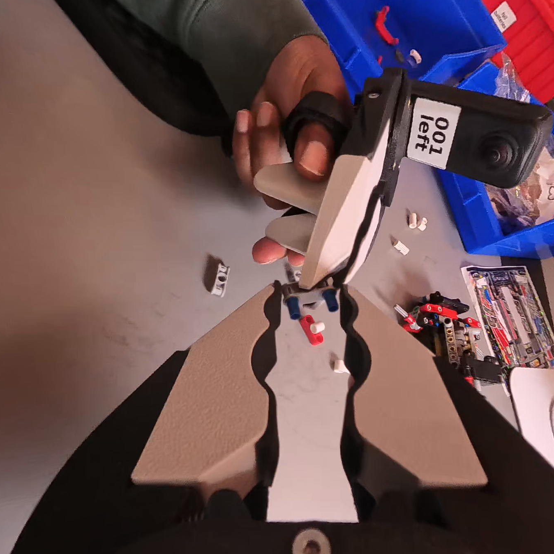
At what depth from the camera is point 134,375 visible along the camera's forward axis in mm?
182

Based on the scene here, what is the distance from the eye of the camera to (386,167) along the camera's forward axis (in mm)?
202

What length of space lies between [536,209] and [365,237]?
0.380 metres

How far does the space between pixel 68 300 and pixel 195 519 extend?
0.522 feet

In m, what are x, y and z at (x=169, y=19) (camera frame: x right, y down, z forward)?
(-0.067, -0.162, 0.245)

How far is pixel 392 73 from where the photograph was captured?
0.180 metres

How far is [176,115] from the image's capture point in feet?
0.854

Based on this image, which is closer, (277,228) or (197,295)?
(277,228)

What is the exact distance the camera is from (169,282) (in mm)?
214

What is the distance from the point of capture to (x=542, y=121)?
0.583 ft

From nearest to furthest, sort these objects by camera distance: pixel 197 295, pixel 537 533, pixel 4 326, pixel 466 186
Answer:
1. pixel 537 533
2. pixel 4 326
3. pixel 197 295
4. pixel 466 186

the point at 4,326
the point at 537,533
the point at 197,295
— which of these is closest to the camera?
the point at 537,533

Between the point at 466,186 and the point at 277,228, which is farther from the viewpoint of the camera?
the point at 466,186

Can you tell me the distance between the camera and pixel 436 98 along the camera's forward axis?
209 millimetres

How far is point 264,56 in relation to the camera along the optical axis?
0.733 feet

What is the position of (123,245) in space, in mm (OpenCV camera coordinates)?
(-89, -16, 211)

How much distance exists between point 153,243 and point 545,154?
1.719 feet

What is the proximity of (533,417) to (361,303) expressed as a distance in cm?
38.9

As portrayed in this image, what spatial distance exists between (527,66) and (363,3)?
0.378 metres

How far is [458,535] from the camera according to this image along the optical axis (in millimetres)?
44

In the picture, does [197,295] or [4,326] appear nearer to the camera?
[4,326]

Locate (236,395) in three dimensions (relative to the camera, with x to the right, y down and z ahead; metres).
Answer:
(-0.010, 0.029, 0.079)

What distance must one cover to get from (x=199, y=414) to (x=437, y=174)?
1.576ft
